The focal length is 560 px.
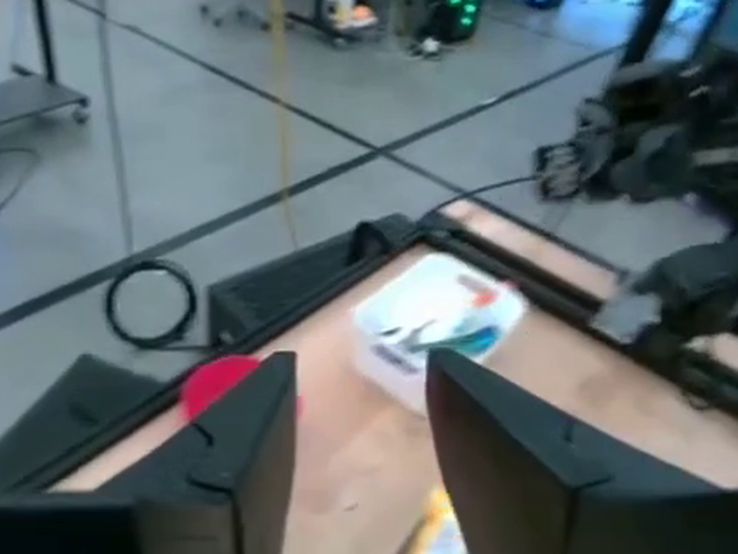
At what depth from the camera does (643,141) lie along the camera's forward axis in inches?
20.56

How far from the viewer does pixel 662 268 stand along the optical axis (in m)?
0.766

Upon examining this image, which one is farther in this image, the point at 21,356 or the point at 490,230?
the point at 21,356

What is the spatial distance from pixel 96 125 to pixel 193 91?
759mm

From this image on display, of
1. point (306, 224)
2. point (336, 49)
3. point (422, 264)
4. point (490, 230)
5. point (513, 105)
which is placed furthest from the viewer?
point (336, 49)

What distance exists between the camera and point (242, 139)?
2999mm

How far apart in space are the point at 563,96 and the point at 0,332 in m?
4.168

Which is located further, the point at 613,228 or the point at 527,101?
the point at 527,101

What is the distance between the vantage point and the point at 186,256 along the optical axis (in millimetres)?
2145

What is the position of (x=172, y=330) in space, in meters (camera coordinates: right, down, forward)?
(-0.638, 0.175, 1.769)

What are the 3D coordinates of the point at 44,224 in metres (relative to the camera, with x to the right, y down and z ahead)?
(-1.299, -0.209, 2.111)

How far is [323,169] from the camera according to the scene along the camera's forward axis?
9.534ft

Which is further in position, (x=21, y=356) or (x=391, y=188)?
(x=391, y=188)

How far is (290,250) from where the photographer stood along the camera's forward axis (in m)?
2.309

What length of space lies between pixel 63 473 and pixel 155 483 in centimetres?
53.0

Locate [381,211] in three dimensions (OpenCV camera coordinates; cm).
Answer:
(5.0, -31.4, 269.5)

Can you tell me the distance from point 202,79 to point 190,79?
3.14 inches

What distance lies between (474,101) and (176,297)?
9.453 feet

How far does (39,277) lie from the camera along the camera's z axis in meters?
1.880

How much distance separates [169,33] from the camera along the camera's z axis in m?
4.150

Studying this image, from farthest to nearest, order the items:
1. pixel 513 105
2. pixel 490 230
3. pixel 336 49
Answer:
pixel 336 49
pixel 513 105
pixel 490 230

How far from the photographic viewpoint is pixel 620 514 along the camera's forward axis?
0.178 feet

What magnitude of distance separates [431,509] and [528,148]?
332.5 centimetres
